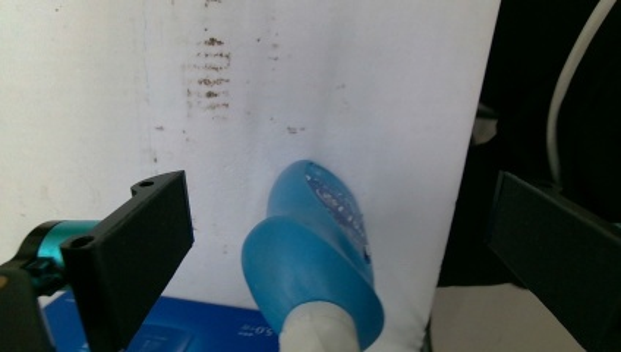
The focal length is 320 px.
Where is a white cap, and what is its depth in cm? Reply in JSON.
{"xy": [318, 327], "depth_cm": 12.6}
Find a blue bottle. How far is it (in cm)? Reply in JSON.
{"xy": [305, 253], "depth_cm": 15.1}
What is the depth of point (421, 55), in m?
0.277
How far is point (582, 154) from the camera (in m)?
0.363
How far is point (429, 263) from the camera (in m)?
0.327
